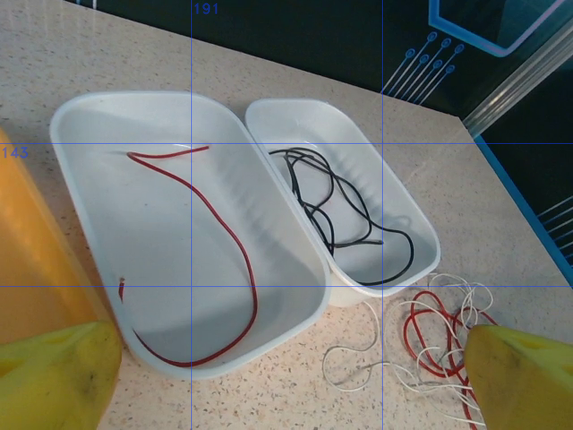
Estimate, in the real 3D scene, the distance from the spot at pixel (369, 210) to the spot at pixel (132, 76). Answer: 33.0 cm
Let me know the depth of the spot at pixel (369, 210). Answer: 44.0 cm
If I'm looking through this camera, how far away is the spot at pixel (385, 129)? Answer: 60.6 cm
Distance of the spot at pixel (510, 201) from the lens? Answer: 66.4 cm
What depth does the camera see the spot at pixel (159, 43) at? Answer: 46.5 cm
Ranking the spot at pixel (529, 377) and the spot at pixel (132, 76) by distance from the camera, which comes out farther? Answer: The spot at pixel (132, 76)
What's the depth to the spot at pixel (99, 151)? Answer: 31.9 cm
